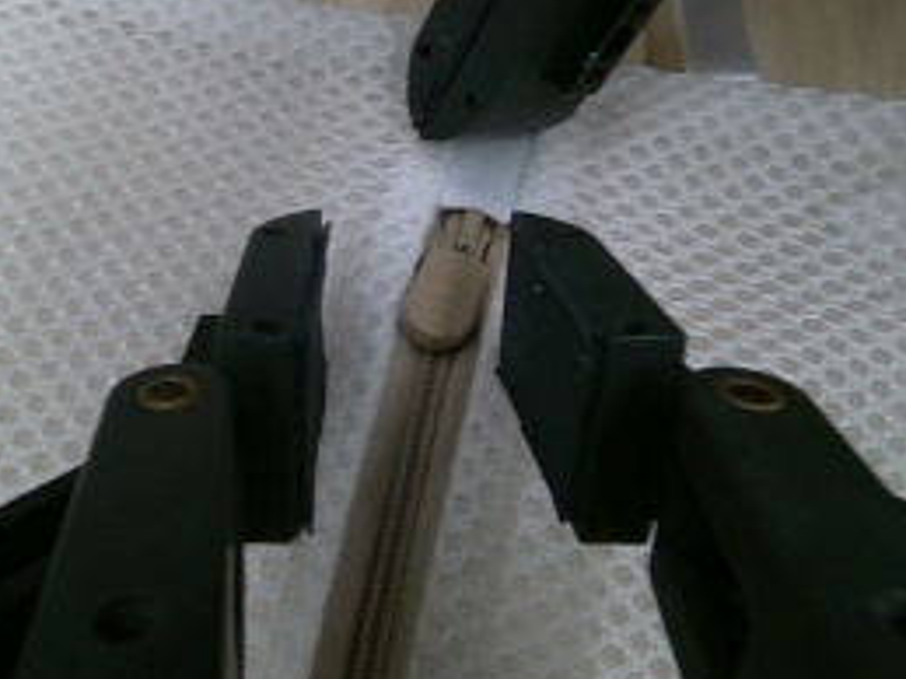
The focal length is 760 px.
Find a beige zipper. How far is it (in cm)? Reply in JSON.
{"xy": [365, 638], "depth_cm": 9.9}
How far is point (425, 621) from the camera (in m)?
0.100
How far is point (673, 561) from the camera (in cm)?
6.4
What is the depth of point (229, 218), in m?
0.119
